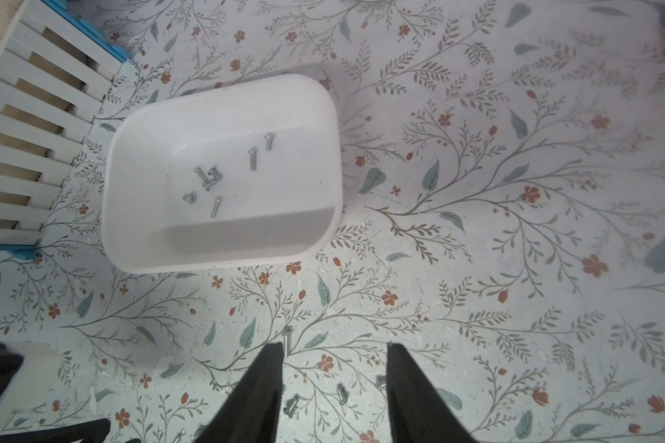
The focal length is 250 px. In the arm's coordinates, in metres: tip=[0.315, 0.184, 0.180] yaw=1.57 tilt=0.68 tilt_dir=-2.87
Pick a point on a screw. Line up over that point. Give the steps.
Screw: at (289, 409)
Going straight down, the gripper lands at: (370, 301)
Offset right in the picture ≈ -0.082 m
Offset up in the picture ≈ -0.097 m
Picture right, in the arm's axes = (cos(yaw), sin(yaw)) = (cos(1.57), sin(1.57)) = (0.001, 1.000)
Picture up, in the arm's axes = (-sin(yaw), cos(yaw)) = (-1.000, 0.001)
Move = offset right × picture right + offset up × picture up = -0.082 × (0.001, 1.000) + (-0.097) × (-1.000, 0.001) = (0.097, -0.082) m
Target = tip + move = (0.315, 0.184) + (0.097, -0.082) = (0.412, 0.102) m
Distance to move = √(0.097² + (-0.082)²) = 0.127 m
Lined up before moving (within 0.02 m)? 0.127 ≥ 0.02, so no
